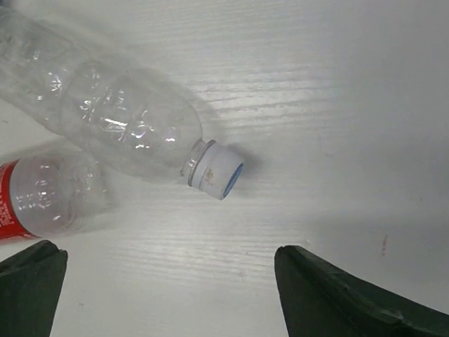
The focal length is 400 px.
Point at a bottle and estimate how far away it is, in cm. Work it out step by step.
Location: (124, 118)
Edge pixels: (75, 144), (121, 68)
Size in the image = sqrt((121 - 75)^2 + (144 - 68)^2) = 89 px
Real size: about 6.6 cm
Depth = focal length * real size / size in the image = 400 * 6.6 / 89 = 29.7 cm
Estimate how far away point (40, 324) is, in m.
0.126
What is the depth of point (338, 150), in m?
0.252
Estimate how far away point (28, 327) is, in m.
0.114
